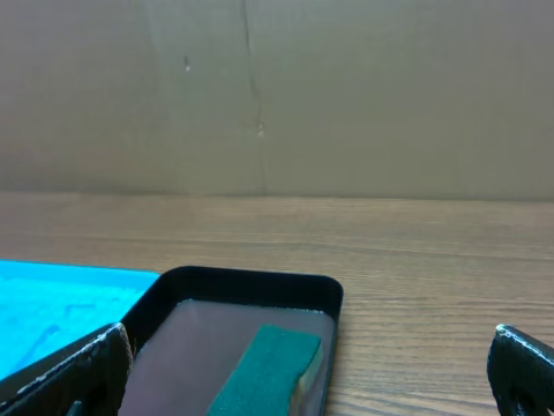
1. Is the gripper more to the left than the green sponge is? Return a boolean.
false
2. 90 mm forward along the gripper axis — would that still leave it short of the green sponge? Return a boolean.
true
3. What's the lateral misalignment of the light blue plate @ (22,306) relative to the jaws? Use mm.
314 mm to the left.
4. Where along the depth axis is the light blue plate, counting from the camera? Use mm.
406 mm, roughly.
5. up or down in the picture so the gripper points at the green sponge
Down, in its own frame.
